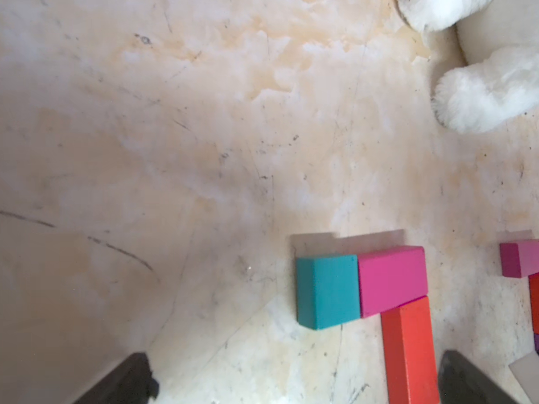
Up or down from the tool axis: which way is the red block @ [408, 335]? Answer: Down.
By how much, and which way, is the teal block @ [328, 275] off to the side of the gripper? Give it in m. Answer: Right by 0.017 m.
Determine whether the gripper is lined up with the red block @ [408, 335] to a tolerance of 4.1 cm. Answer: No.
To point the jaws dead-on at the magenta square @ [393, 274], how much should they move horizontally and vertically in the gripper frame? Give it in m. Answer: Right by 0.057 m, down by 0.023 m.
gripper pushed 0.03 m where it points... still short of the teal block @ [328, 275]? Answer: Yes.
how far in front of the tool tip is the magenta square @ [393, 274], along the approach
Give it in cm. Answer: 6.9 cm.
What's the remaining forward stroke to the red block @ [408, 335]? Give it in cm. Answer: 5.7 cm.
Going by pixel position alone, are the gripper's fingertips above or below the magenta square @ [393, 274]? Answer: Below.
